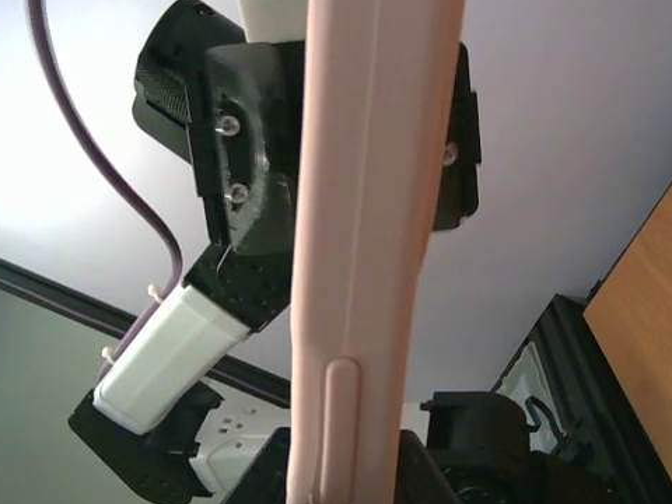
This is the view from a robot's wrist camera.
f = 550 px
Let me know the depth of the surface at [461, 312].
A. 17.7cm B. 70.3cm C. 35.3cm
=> B
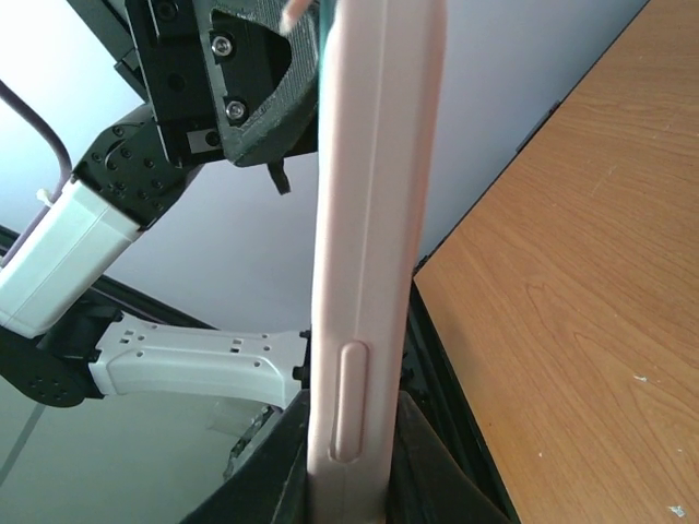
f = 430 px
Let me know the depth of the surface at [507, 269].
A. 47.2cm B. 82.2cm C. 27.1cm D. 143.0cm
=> A
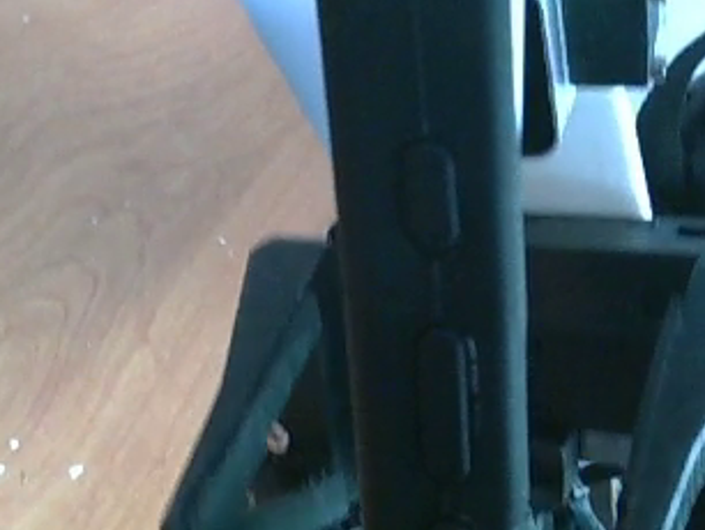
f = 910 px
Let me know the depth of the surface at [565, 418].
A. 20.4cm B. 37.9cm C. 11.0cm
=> A
